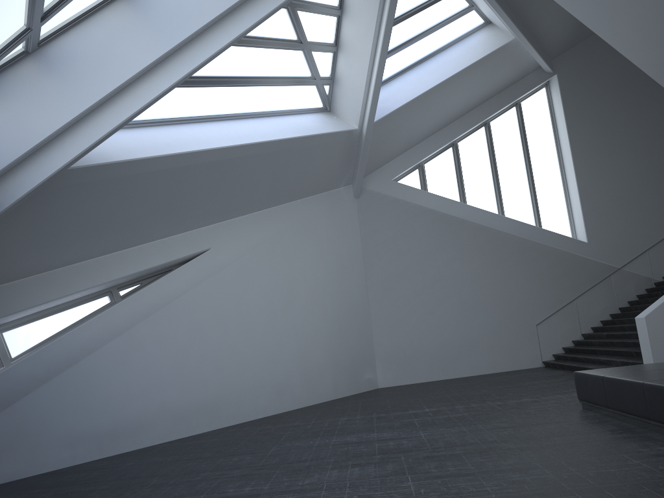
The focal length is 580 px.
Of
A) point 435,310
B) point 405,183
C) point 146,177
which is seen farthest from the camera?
point 405,183

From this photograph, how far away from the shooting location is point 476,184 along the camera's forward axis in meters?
18.9

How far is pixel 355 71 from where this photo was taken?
1435cm

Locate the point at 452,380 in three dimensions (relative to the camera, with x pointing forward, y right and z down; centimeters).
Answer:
(1630, 341, 372)

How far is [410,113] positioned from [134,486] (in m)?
12.7

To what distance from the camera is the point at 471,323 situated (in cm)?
1730

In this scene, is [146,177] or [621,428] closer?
[621,428]

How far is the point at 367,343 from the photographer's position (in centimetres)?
1629

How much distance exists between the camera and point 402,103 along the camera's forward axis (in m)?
16.1

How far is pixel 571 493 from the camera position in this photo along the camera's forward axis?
471 centimetres

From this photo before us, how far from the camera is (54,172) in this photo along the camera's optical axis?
26.0ft

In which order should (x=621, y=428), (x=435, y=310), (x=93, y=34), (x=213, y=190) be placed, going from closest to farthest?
1. (x=621, y=428)
2. (x=93, y=34)
3. (x=213, y=190)
4. (x=435, y=310)

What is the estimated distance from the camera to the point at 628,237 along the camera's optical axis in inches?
749

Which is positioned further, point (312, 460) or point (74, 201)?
point (74, 201)

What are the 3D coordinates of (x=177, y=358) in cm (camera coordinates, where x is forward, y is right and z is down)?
(1077, -290, 206)

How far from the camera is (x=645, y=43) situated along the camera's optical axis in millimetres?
11481

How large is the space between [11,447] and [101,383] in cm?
161

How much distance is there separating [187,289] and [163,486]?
5081 millimetres

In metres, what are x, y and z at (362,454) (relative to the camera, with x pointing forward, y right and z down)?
(7.26, 0.38, 2.59)

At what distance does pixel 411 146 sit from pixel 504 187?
12.0ft

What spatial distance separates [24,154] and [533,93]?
17005 millimetres

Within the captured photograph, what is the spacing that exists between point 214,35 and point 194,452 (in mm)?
6491

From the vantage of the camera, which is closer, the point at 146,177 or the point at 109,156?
the point at 109,156
